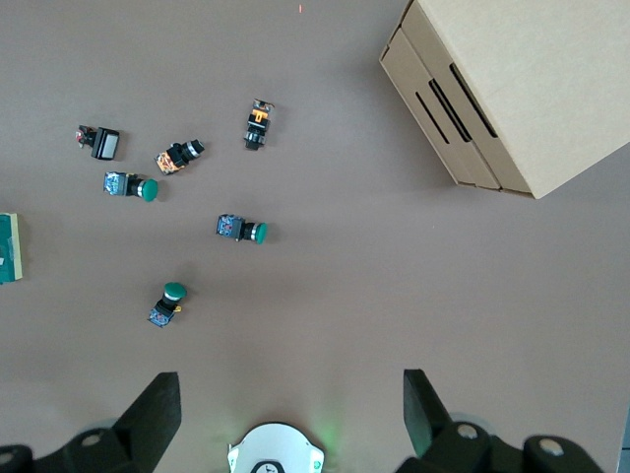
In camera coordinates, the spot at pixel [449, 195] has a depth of twenty-six inches.
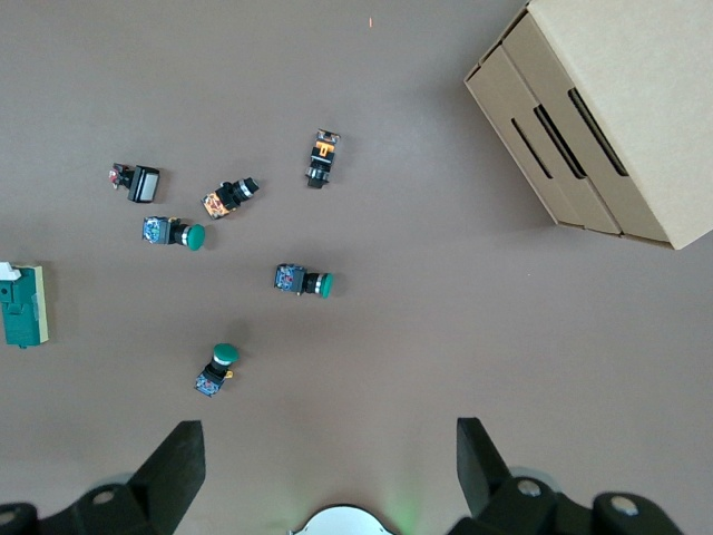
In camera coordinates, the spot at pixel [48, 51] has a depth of twenty-three inches.
